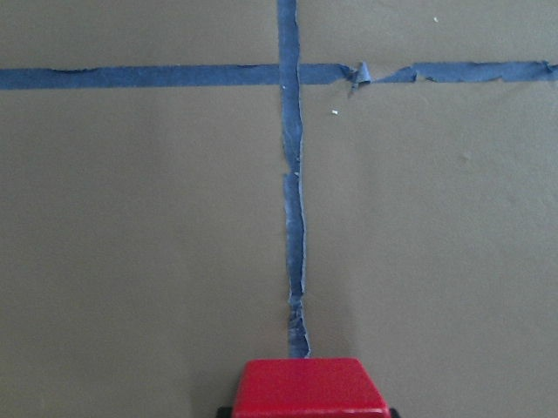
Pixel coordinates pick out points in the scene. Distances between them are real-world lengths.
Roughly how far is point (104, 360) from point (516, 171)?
0.206m

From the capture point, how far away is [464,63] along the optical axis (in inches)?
7.65

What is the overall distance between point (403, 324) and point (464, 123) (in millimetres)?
98

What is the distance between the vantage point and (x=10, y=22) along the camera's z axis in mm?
188

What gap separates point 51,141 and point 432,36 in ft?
0.607

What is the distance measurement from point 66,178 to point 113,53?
6.2 centimetres

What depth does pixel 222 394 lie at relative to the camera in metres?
0.176

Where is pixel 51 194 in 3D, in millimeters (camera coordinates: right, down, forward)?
(-102, -7, 181)

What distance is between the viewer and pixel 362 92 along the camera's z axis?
0.627ft

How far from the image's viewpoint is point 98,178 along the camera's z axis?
0.183m

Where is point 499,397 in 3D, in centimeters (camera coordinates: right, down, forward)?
(9.8, 8.3, 18.0)

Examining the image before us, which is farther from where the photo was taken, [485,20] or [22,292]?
[485,20]

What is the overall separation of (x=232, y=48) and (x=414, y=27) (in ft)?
0.289

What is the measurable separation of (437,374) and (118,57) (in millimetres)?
205

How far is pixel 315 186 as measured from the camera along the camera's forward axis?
0.186 meters

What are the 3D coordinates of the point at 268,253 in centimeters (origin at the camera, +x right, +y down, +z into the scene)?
(-0.5, 1.9, 18.2)

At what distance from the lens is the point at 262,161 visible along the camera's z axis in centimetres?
18.6

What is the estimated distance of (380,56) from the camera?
0.193 meters

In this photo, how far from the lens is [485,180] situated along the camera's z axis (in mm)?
189
